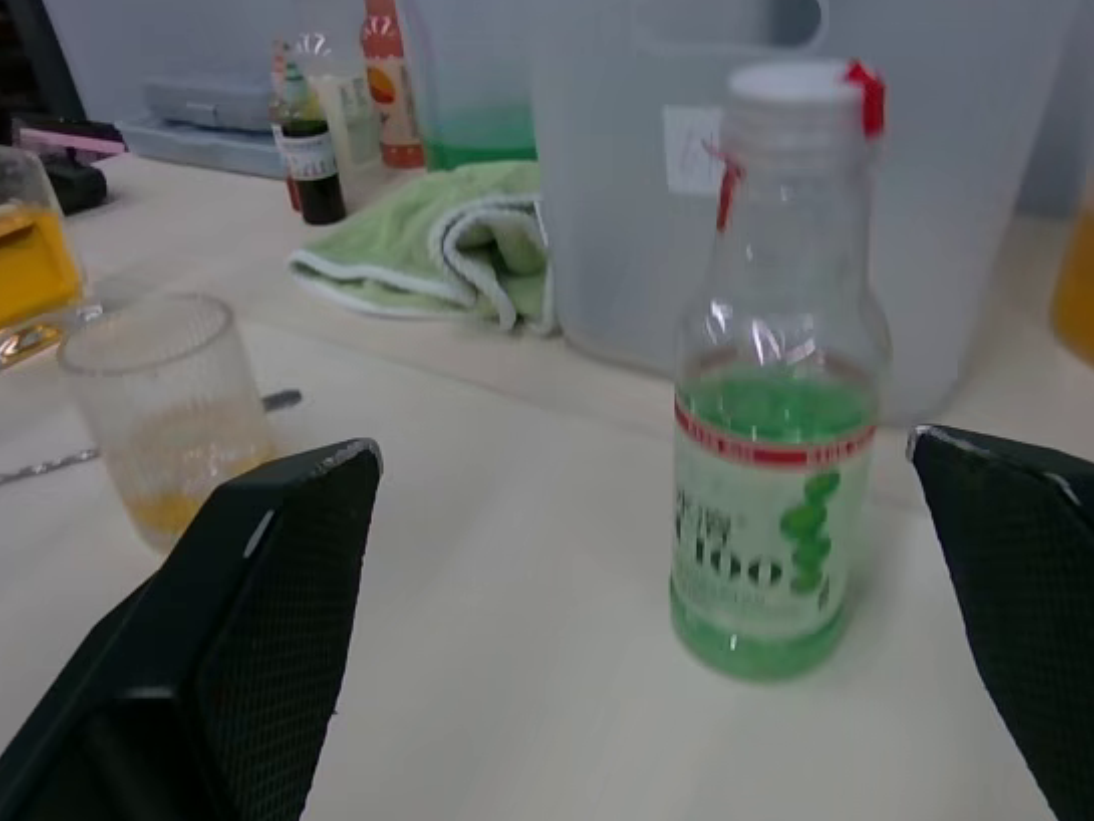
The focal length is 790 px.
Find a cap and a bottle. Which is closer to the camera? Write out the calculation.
Cap: at (809, 107), depth ≈ 18.1 cm
Bottle: at (783, 334), depth ≈ 20.8 cm
Comparison: 18.1 < 20.8
Closer: cap
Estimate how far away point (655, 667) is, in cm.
28.4
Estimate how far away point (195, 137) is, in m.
0.805
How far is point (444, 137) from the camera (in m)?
0.641
